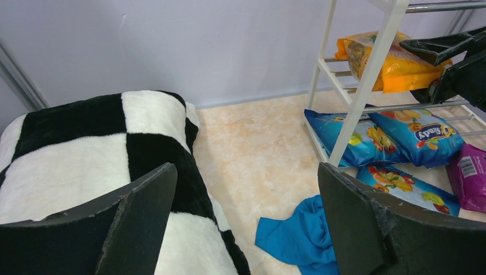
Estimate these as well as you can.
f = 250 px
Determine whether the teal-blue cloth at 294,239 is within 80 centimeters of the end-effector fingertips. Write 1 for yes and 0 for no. 1
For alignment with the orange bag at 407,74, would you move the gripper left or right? right
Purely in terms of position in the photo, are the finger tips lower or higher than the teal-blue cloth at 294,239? higher
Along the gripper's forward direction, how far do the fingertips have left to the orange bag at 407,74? around 24.1 centimeters
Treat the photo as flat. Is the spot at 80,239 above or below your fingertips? below
